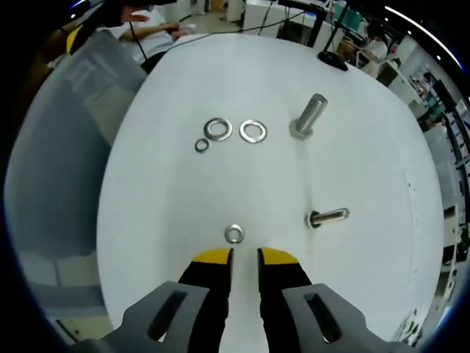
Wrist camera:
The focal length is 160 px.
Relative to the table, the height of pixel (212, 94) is 0.000 m.
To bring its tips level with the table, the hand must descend 0.020 m.
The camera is 0.158 m above the table.
